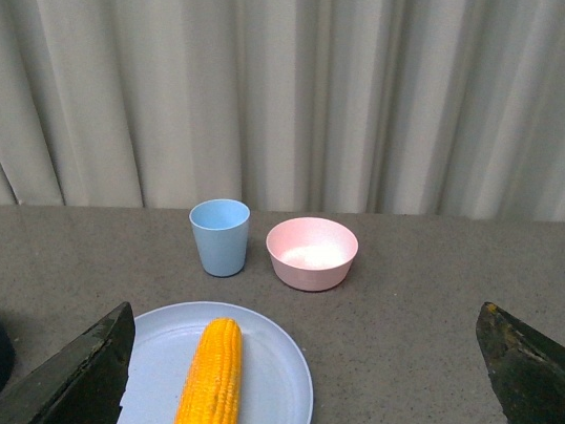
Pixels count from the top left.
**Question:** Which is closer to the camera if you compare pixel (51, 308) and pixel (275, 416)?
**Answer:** pixel (275, 416)

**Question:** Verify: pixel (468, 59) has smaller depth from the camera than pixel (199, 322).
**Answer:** no

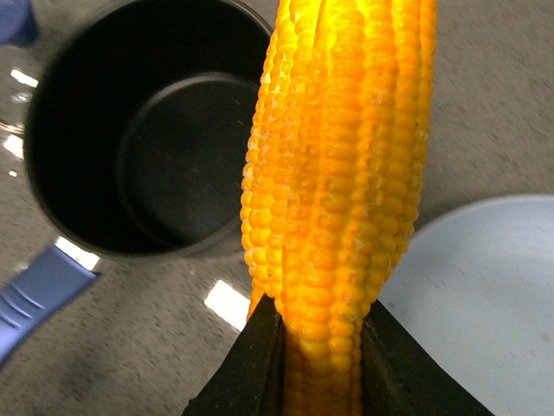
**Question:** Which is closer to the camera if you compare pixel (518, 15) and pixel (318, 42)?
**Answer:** pixel (318, 42)

